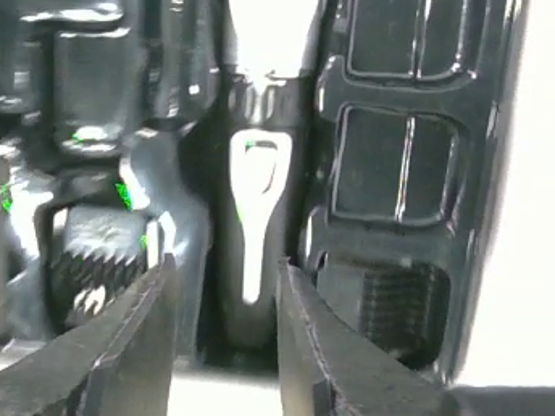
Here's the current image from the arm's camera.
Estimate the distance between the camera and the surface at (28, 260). 269 mm
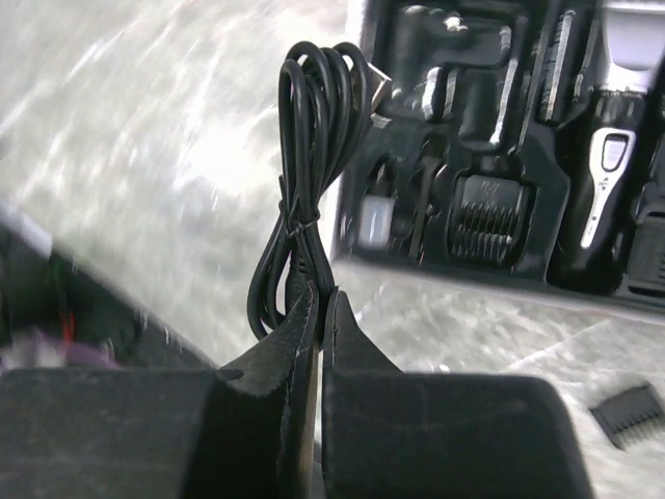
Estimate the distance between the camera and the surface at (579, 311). 320 mm
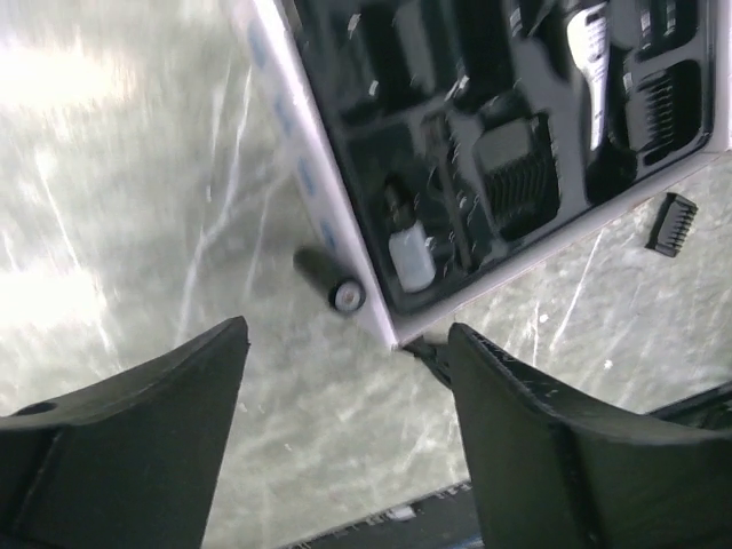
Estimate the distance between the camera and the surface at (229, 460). 272 mm
